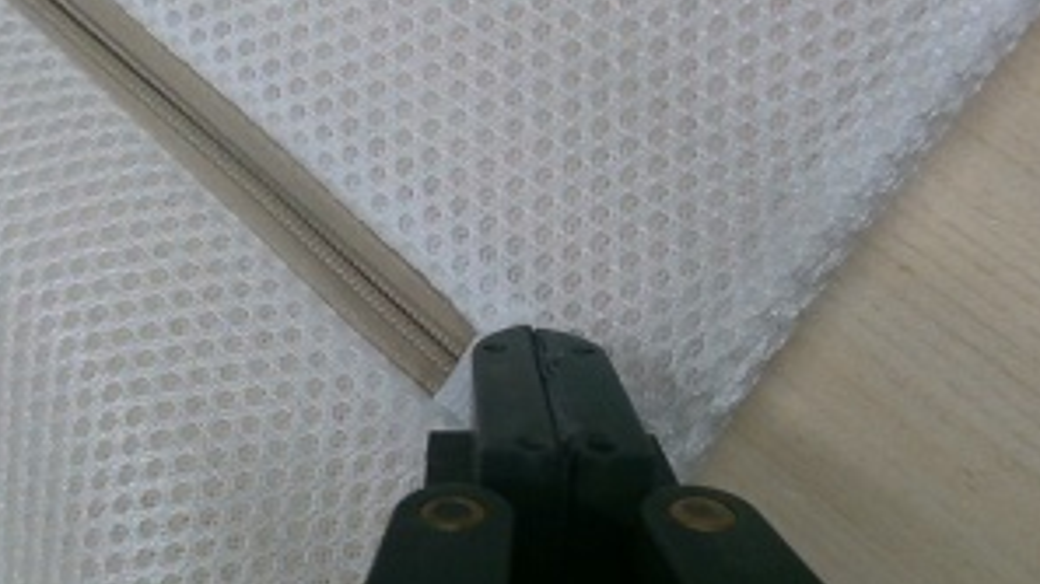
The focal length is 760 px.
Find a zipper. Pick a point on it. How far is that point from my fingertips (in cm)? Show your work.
Where the fingertips would meet: at (527, 408), depth ≈ 11.2 cm
Zipper: at (218, 176), depth ≈ 12.5 cm
Ahead = object depth - fingertip depth = 12.5 - 11.2 = 1.3 cm
Right of the fingertips ≈ -5.0 cm
Down from the fingertips ≈ -3.7 cm
Distance = sqrt(ahead^2 + right^2 + down^2) = sqrt(1.3^2 + (-5.0)^2 + (-3.7)^2) = 6.4 cm
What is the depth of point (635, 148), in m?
0.112
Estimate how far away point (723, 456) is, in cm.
10.2
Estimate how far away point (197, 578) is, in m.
0.113
